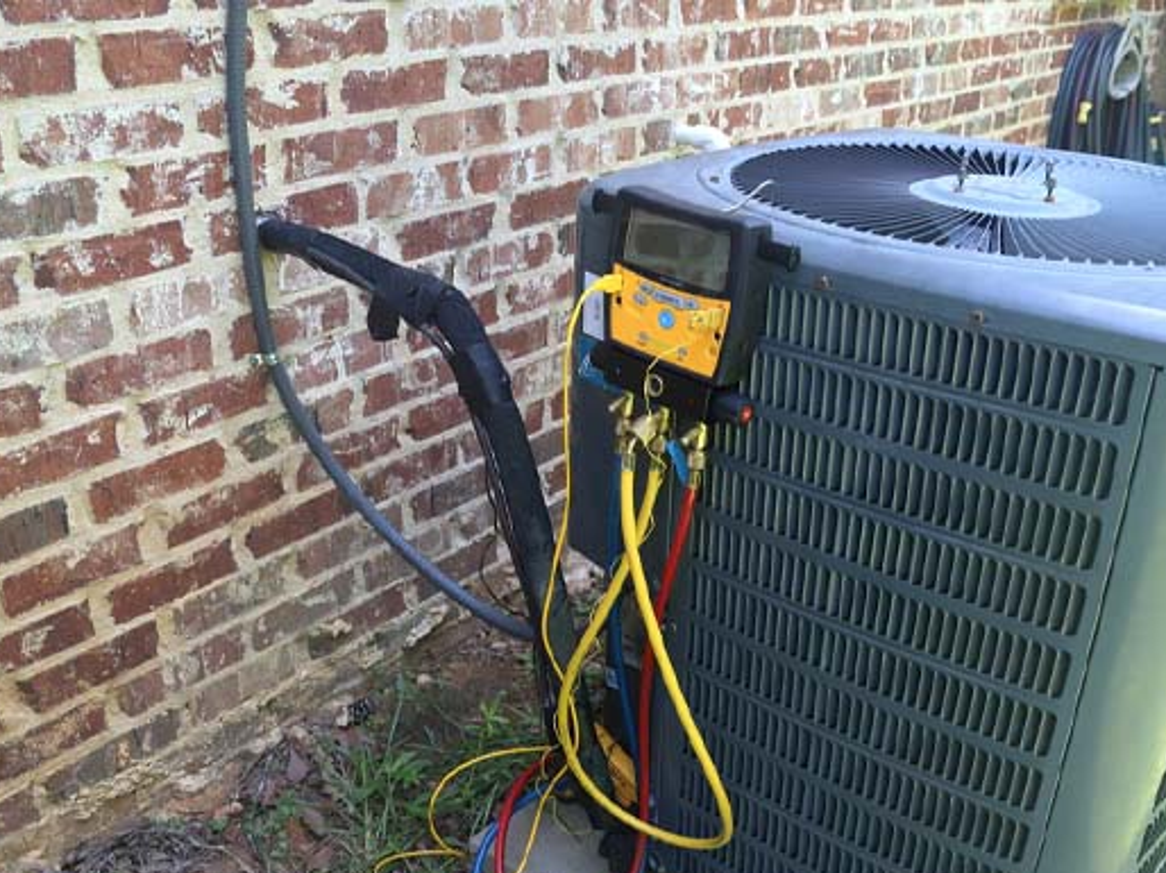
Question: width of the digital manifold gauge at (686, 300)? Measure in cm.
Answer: 20.2 cm.

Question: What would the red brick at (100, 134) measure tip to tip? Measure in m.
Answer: 0.182 m.

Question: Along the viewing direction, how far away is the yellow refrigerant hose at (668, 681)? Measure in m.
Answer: 1.955 m.

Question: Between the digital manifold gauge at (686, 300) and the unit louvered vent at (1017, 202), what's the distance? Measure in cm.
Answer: 39.6 cm.

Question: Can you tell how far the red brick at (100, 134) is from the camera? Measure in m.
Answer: 2.023 m.

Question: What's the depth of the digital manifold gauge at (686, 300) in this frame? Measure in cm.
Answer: 184.4 cm.

